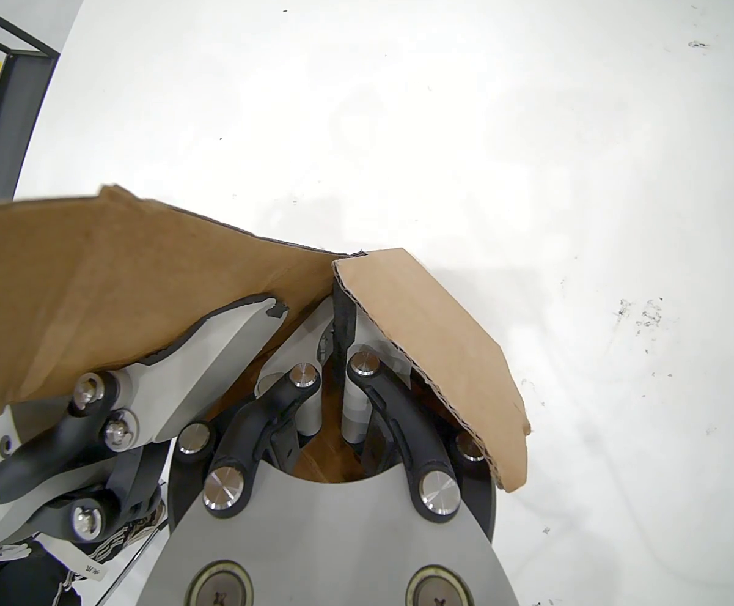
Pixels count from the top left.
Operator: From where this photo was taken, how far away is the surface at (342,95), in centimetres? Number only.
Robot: 20.4
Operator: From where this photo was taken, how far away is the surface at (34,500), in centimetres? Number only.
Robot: 6.0
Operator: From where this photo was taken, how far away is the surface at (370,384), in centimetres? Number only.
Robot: 7.5
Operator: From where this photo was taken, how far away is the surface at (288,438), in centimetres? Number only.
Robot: 7.8
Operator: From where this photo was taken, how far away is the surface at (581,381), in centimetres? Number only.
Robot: 17.9
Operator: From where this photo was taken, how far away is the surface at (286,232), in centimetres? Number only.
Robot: 21.5
